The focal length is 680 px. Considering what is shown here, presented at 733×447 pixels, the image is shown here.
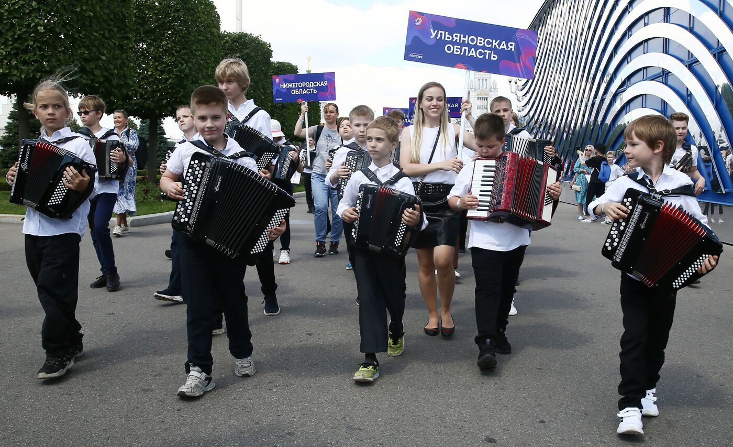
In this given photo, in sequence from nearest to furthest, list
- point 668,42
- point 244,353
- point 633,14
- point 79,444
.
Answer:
point 79,444
point 244,353
point 668,42
point 633,14

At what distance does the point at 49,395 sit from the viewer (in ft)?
13.4

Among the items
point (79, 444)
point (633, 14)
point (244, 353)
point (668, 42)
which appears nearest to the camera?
point (79, 444)

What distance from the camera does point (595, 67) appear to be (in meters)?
31.6

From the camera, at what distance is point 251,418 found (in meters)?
3.72

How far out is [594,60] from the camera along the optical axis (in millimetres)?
31828

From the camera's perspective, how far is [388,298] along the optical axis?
462 centimetres

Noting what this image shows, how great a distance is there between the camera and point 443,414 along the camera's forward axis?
383 cm

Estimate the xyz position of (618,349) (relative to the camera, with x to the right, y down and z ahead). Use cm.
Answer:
(191, 96, 515)

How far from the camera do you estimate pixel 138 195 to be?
18.9 m

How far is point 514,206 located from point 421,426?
1612 millimetres

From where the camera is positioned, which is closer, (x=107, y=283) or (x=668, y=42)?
(x=107, y=283)

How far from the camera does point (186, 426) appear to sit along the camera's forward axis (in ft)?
11.8

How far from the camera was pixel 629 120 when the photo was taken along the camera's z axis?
2486cm

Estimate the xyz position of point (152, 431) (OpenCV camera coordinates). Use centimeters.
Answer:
(-112, 108, 355)

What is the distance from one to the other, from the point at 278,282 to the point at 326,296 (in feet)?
3.27

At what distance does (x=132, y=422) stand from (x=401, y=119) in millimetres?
5757

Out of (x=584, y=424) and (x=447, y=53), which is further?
(x=447, y=53)

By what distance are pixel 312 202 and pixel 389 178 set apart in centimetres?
1174

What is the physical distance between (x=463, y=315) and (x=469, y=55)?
2.65m

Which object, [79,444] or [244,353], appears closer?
[79,444]

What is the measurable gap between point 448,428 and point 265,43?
4780 centimetres

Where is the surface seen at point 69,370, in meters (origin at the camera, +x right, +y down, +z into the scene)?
(-1.98, 0.98, 4.53)
